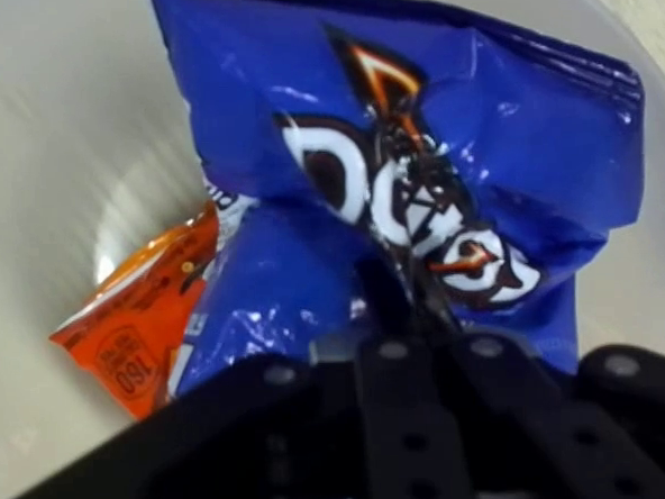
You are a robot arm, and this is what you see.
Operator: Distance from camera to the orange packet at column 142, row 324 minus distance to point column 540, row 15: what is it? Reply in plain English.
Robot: The orange packet at column 142, row 324 sits deeper in the scene than point column 540, row 15, by 47 millimetres.
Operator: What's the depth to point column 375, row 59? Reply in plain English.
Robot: The camera depth at point column 375, row 59 is 143 millimetres.
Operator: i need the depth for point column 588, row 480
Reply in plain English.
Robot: From the look of it, point column 588, row 480 is 92 millimetres from the camera.
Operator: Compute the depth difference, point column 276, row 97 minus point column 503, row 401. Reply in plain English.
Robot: Measured from the camera, point column 276, row 97 sits behind point column 503, row 401 by 33 millimetres.
